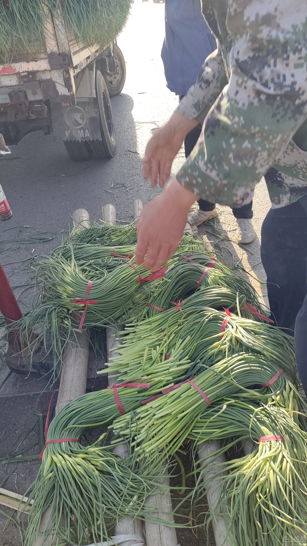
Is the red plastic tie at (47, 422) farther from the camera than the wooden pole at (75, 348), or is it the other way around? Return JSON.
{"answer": "wooden pole"}
